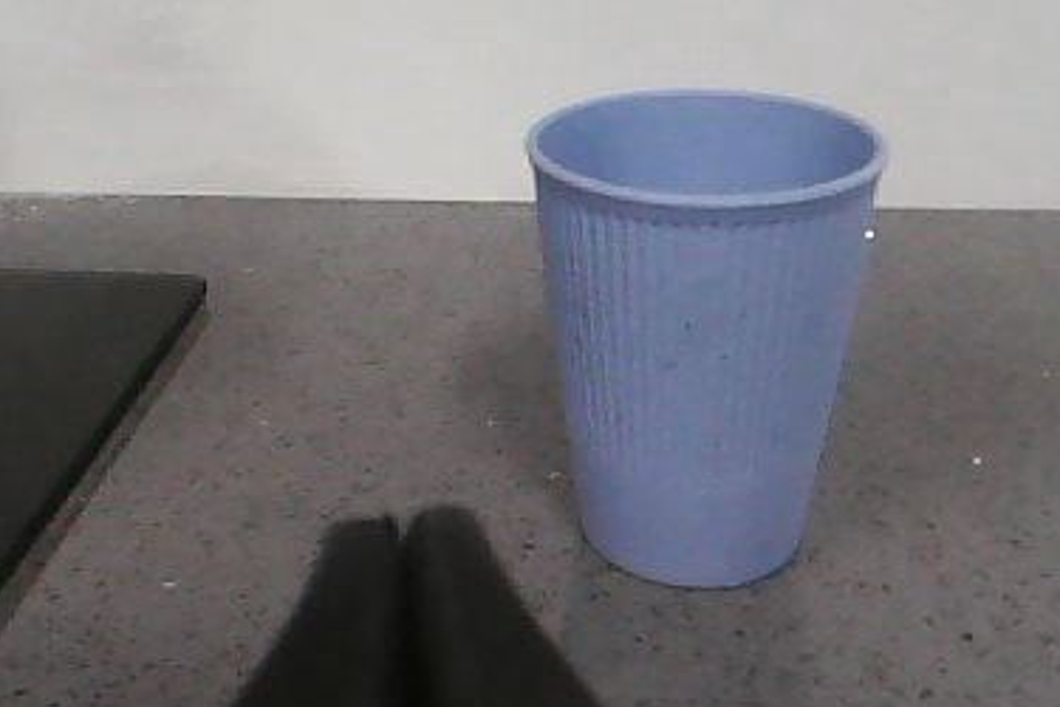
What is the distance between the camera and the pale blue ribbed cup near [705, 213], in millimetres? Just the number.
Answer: 284
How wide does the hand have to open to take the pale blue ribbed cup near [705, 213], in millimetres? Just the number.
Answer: 64
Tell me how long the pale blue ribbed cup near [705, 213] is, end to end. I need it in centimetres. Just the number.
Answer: 12
